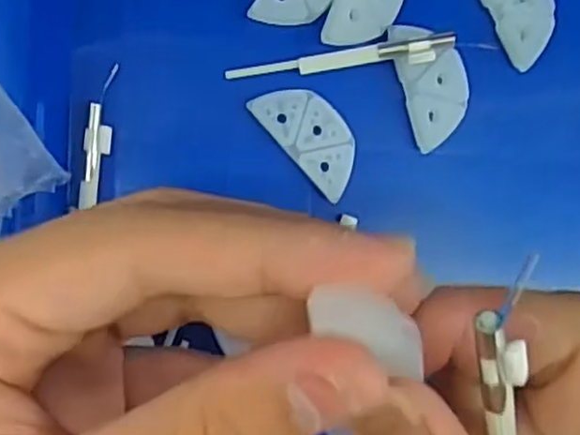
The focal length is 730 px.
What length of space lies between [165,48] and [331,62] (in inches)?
2.00

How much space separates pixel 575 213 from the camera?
250mm

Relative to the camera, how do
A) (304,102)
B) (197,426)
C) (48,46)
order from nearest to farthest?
(197,426) < (48,46) < (304,102)

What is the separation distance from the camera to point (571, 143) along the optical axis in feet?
0.812

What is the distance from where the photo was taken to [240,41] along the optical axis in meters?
0.224

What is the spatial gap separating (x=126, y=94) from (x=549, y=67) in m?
0.137

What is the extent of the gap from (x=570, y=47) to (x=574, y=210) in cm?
5.4

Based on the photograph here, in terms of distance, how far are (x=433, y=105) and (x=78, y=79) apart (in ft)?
0.358

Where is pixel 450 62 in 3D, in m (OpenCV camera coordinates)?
(0.050, -0.049, 0.230)

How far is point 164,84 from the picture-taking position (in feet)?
0.732

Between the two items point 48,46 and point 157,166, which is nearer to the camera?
point 48,46

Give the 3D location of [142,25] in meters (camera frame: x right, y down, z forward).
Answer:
(-0.044, -0.058, 0.218)

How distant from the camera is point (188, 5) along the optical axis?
22.0 cm

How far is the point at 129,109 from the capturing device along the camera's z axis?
221 mm

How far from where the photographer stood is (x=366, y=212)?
9.17 inches

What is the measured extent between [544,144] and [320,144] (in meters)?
0.078

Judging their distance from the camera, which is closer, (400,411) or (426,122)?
(400,411)

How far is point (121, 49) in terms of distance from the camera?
0.715 ft

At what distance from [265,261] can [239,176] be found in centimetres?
10.9

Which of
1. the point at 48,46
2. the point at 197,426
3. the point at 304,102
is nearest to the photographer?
the point at 197,426

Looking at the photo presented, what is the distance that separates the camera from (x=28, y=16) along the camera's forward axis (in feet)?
0.650

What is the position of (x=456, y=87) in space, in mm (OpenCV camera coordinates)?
(53, -41, 232)

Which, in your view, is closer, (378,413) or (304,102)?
(378,413)
